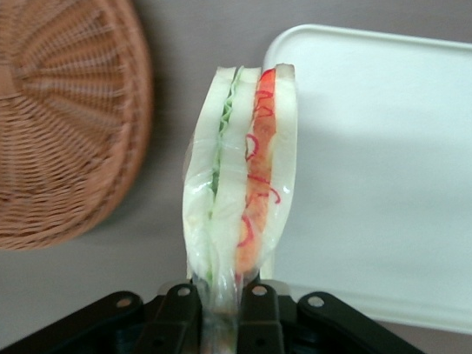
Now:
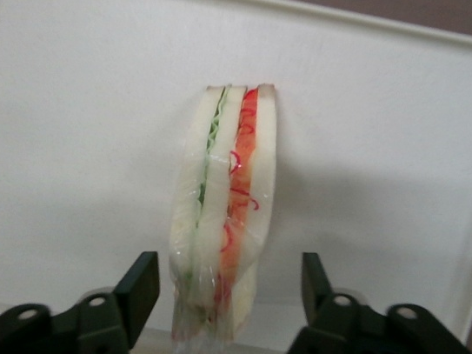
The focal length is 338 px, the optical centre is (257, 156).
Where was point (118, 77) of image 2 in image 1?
[376, 113]
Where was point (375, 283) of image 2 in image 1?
out of view
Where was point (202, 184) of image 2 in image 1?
moved
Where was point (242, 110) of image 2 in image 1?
moved
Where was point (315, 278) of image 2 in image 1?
on the gripper
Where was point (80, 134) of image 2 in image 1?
[342, 157]
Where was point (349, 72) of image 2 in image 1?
out of view
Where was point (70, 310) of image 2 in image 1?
on the gripper
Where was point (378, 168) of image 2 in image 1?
out of view
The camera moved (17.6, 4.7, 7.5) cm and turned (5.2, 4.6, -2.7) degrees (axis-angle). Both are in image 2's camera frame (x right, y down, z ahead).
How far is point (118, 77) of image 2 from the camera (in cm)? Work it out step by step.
Match in image 1: (376, 113)
Lens distortion: small
Corrected for the turn = (376, 113) rotated by (-5.2, -4.6, 2.7) degrees = (347, 149)
Parallax in x = 347 - 118 = 229 px
Pixels from centre = 347 - 257 = 90 px
Depth = (focal length * move right - pixels from centre * move ahead) / parallax = (338 * 17.6 - 90 * 7.5) / 229 = (5948.8 - 675) / 229 = 5273.8 / 229 = 23.0 cm
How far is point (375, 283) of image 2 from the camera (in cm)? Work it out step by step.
Match in image 1: out of view, so can't triangulate
Depth by eye: about 25.0 cm
